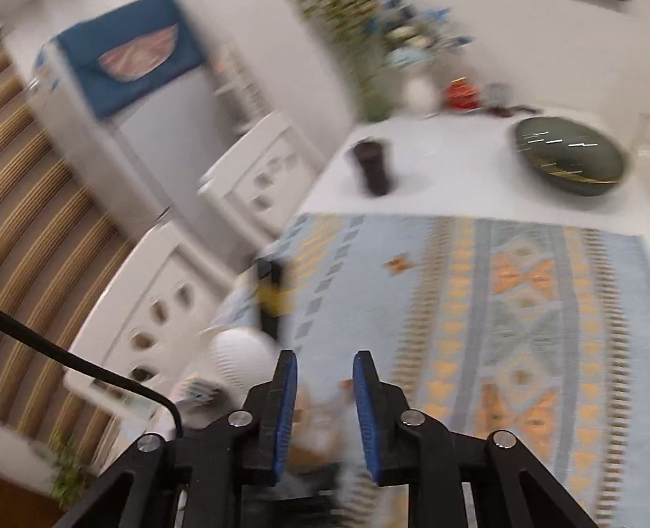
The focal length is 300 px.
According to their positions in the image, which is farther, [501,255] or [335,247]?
[335,247]

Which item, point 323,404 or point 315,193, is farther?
point 315,193

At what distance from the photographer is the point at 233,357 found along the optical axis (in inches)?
8.81

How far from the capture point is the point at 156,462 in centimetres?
5.6

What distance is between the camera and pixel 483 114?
27.91 inches

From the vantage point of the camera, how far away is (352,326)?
39.7 centimetres

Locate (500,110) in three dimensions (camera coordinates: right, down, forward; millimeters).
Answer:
(494, -442, 673)

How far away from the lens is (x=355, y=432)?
0.974ft

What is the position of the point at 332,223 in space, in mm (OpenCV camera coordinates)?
(14, -76, 573)

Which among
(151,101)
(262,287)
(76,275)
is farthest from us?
(76,275)

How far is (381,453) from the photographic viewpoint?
6.9cm

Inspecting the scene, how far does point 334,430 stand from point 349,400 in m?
0.051

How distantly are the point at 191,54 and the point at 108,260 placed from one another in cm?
104.9

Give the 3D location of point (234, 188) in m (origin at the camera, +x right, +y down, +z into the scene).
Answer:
(-0.194, -0.164, 0.618)

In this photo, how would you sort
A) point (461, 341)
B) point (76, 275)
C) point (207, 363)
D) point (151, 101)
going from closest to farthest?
point (207, 363) → point (461, 341) → point (151, 101) → point (76, 275)

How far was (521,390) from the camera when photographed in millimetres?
257

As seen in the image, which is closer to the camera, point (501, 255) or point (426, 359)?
point (426, 359)

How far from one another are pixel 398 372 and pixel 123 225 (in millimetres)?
1378

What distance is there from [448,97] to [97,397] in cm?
108.7

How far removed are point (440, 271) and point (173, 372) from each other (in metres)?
0.494

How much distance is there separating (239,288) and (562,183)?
59.9 cm

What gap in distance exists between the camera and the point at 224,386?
24.2 centimetres

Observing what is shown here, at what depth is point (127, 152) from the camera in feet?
2.554
